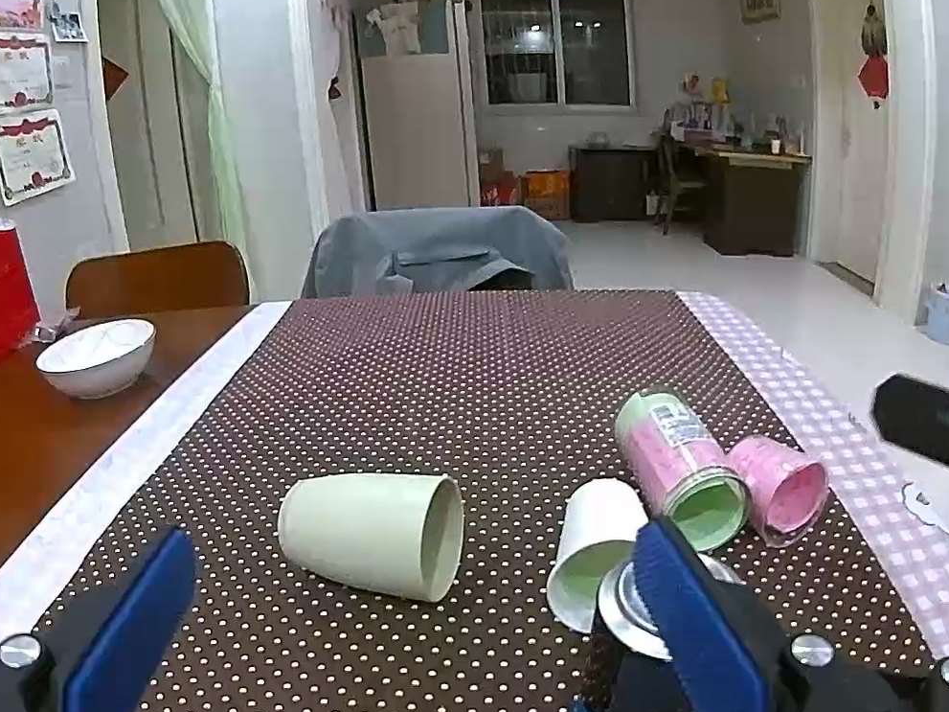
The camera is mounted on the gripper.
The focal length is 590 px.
What's the white cup located at <372, 532>'s width?
7.2 centimetres.
Estimate the physical length of the white cup located at <372, 532> from the picture.
12.2 centimetres.
How far does the white cup located at <372, 532> lie from the point of view of this shot?
33.1 centimetres.
Compare the white bowl located at <96, 372> with the pink cup located at <787, 485>: which one is closer to the camera?
The pink cup.
